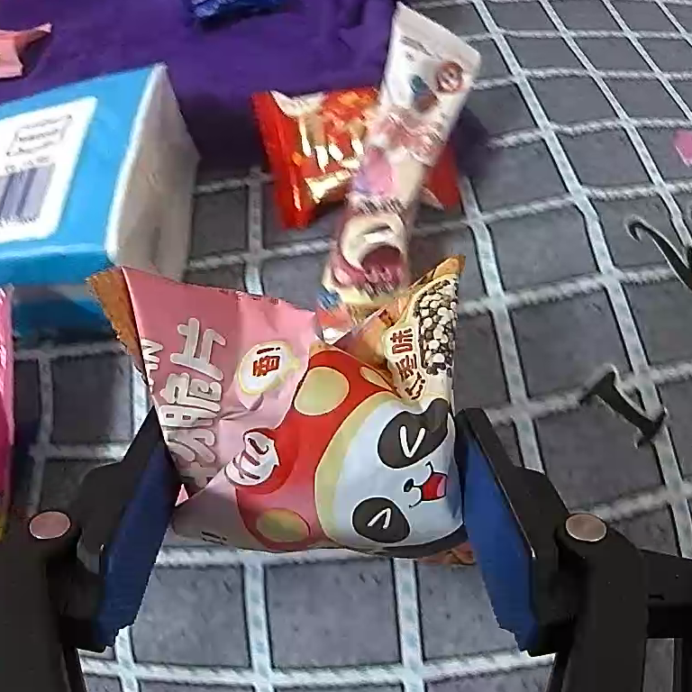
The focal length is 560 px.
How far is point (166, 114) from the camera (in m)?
0.20
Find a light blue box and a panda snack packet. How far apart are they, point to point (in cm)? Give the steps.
Light blue box: at (34, 194), depth ≈ 16.9 cm
Panda snack packet: at (330, 445), depth ≈ 9.3 cm
Offset in the image plane ≈ 11.4 cm
Depth offset = 16.9 - 9.3 = 7.6 cm
Total distance = √(offset in the image plane² + depth offset²) = √(11.4² + 7.6²) = 13.7 cm
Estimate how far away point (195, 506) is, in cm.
10.1
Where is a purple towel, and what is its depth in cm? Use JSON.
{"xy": [114, 10], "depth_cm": 34.1}
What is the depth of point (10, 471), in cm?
17.7
